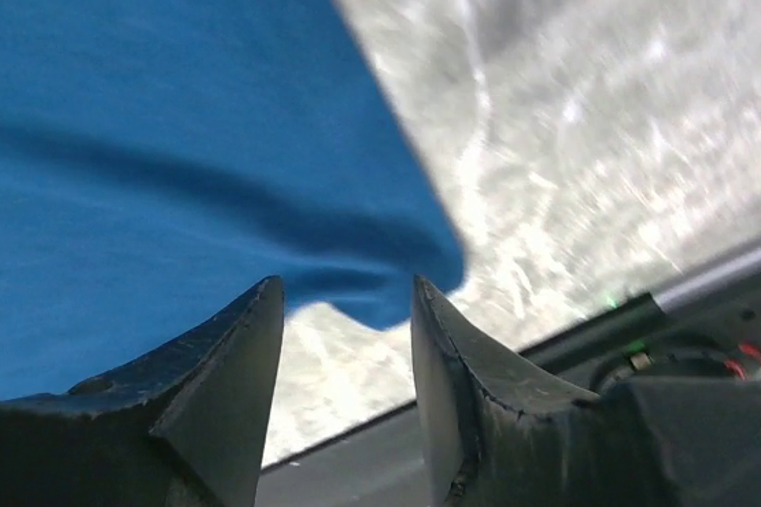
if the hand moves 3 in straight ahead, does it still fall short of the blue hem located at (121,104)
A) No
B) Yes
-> A)
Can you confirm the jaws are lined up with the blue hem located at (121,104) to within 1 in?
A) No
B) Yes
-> A)
